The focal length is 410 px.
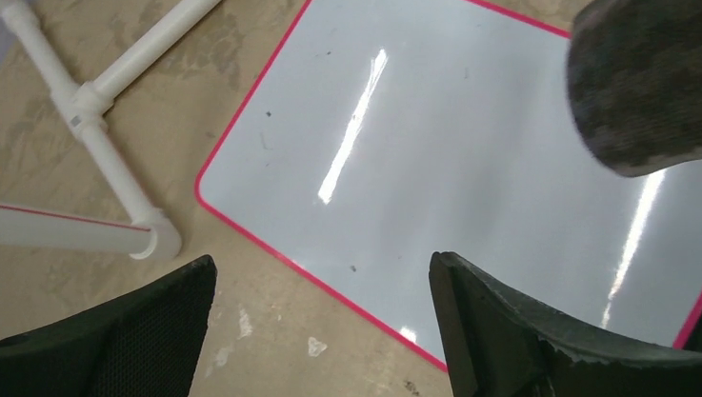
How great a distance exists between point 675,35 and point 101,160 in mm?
456

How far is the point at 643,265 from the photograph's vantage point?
0.31m

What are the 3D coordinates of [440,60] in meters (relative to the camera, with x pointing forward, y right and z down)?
(0.374, 0.082, -0.127)

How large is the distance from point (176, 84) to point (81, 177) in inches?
5.90

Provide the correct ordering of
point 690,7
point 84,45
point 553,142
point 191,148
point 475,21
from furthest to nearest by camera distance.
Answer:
point 84,45
point 191,148
point 475,21
point 553,142
point 690,7

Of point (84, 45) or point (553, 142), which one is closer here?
point (553, 142)

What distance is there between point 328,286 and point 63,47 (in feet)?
1.45

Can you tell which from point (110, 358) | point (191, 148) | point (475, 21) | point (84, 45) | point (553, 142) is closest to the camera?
point (110, 358)

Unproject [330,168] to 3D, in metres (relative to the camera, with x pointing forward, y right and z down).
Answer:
(0.380, -0.019, -0.028)

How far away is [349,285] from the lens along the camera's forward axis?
358mm

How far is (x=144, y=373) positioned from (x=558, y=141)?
338 millimetres

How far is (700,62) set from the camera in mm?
136

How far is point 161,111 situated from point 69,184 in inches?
5.34

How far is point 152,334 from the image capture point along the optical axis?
0.10 m

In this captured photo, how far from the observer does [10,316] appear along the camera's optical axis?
1.444 ft

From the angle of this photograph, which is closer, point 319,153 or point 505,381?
point 505,381

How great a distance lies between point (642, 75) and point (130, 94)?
0.47m

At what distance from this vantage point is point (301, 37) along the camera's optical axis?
0.41 metres

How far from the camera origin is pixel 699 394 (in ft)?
0.15

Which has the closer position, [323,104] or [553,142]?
[553,142]

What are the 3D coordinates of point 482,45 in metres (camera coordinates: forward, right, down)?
(0.367, 0.119, -0.139)

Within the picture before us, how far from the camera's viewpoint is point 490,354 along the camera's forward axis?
0.10m

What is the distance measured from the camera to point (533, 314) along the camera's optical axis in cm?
9.0
